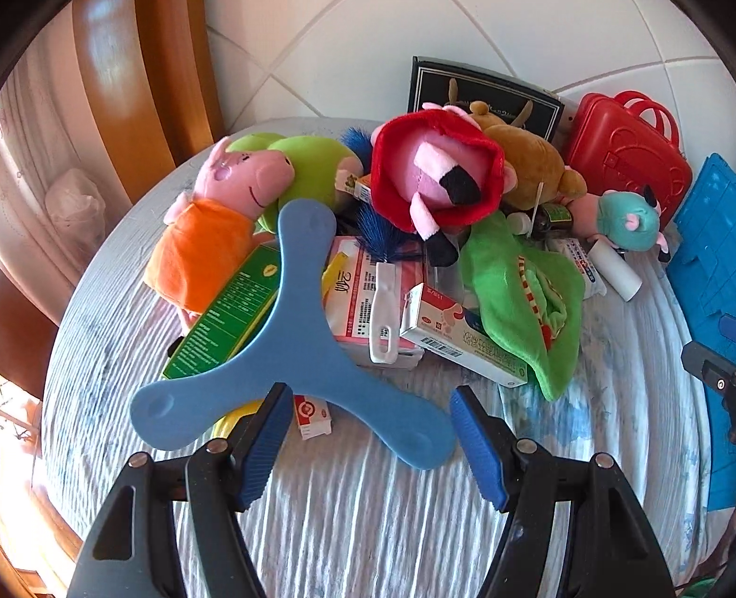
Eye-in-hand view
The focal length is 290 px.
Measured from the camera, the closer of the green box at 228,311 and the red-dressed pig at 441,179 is the red-dressed pig.
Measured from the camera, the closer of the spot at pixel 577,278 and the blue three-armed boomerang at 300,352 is the blue three-armed boomerang at 300,352.
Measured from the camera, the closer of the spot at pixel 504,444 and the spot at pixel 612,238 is the spot at pixel 504,444.
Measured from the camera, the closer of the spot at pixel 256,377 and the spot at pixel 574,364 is the spot at pixel 256,377.
